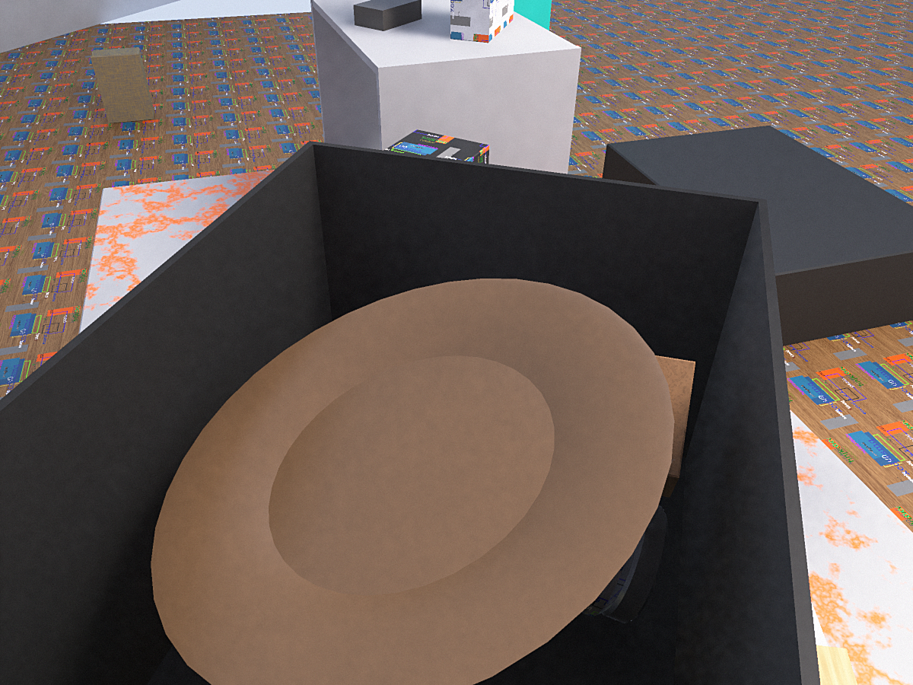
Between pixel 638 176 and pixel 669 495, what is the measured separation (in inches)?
72.92

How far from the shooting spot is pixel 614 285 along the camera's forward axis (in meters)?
0.501

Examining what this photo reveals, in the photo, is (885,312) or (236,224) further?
(885,312)

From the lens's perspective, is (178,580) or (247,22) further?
(247,22)

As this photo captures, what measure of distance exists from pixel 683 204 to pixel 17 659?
1.378 ft

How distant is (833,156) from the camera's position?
2760 millimetres

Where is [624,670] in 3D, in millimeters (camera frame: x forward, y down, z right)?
(432, 192, 98)

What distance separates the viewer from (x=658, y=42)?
400.1 cm

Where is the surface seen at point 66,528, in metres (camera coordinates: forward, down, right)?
(0.333, 0.084, -0.176)

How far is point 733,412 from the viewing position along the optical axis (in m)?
0.394

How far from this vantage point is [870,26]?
4.342m

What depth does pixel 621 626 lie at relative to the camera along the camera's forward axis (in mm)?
455

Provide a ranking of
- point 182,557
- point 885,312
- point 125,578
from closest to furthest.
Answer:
point 182,557 < point 125,578 < point 885,312

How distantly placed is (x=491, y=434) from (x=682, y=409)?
0.094 m

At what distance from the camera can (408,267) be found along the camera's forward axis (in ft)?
1.772

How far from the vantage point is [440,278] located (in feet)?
1.765

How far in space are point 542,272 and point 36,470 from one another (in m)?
0.327
